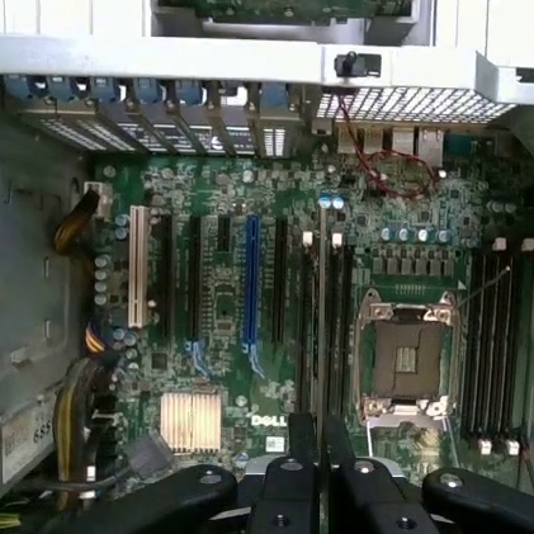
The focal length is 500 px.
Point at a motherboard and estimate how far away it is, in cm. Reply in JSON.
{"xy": [267, 289], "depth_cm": 36.6}
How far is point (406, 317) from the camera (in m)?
0.367
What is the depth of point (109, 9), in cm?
36.8
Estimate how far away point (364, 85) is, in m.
0.210
